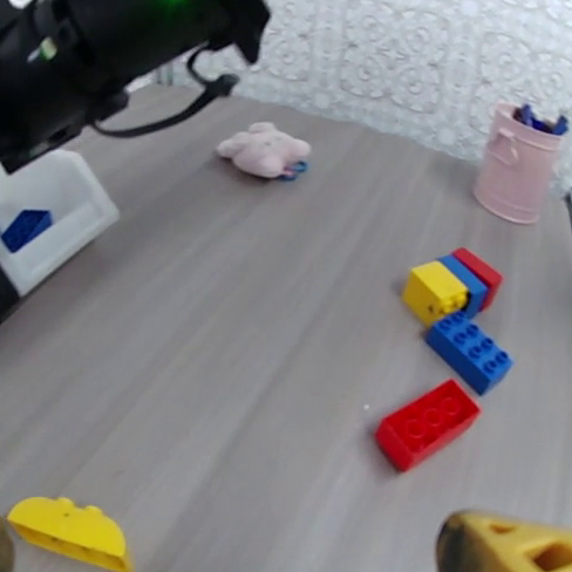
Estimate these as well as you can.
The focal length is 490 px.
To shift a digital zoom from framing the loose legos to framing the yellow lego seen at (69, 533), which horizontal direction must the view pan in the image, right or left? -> left
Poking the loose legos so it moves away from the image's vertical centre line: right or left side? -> left
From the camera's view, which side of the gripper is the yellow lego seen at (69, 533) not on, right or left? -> right
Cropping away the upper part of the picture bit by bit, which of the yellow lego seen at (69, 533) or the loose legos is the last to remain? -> the yellow lego
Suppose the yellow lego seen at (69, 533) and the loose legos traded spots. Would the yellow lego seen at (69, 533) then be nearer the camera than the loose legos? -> no
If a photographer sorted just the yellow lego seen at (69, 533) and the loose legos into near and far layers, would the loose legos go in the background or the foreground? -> the background
